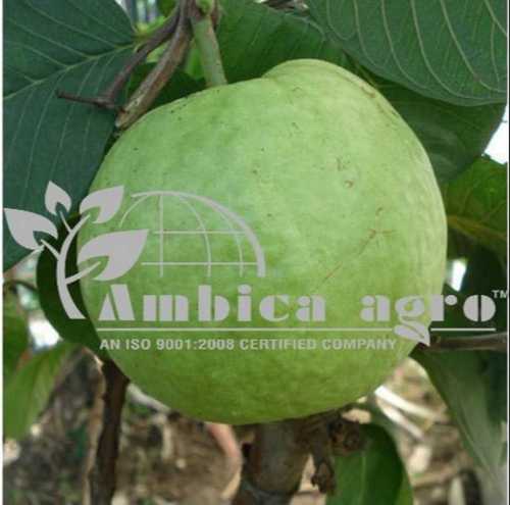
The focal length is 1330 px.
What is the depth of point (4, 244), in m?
0.387
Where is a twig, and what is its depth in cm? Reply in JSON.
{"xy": [128, 68], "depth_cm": 37.5}
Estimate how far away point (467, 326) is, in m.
0.439
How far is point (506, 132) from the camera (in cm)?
43.3
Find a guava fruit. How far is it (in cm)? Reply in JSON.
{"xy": [302, 225], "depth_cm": 31.9}
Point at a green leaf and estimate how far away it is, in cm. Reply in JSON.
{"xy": [470, 403], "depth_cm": 46.6}
